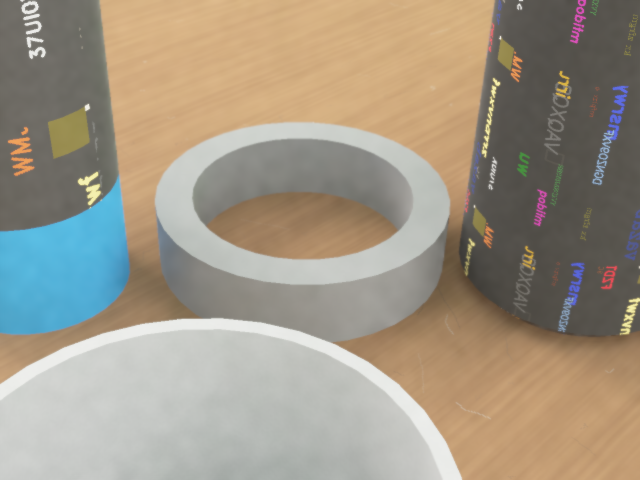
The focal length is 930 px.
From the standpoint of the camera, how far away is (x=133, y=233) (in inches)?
13.40

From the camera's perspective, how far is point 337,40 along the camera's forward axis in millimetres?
484

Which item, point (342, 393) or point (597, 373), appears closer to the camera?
point (342, 393)

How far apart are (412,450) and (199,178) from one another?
190 millimetres

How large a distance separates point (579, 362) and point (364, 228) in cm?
9.5

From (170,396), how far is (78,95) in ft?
0.377

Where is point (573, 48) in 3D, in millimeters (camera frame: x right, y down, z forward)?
(66, -50, 245)

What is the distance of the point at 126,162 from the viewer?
0.380 meters

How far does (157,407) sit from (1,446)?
0.031 m

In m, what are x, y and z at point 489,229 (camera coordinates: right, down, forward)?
(0.054, -0.003, 0.295)

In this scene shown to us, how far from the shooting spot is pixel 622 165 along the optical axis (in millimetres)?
257

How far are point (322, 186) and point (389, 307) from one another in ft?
0.268

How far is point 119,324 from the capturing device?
0.300 meters

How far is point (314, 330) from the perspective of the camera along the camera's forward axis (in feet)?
0.957

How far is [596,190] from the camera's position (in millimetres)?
263

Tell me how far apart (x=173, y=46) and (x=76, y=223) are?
21.3 cm

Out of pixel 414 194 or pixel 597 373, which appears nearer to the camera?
pixel 597 373

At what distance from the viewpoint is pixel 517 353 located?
0.965 feet

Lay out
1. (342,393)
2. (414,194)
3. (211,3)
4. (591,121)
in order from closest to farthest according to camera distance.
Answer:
(342,393)
(591,121)
(414,194)
(211,3)

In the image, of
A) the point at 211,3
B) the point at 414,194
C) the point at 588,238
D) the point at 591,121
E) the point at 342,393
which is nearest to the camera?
the point at 342,393

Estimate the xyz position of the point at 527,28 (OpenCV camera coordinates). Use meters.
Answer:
(0.056, -0.058, 0.254)

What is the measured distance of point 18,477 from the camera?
164 mm

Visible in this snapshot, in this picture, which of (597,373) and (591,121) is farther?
(597,373)
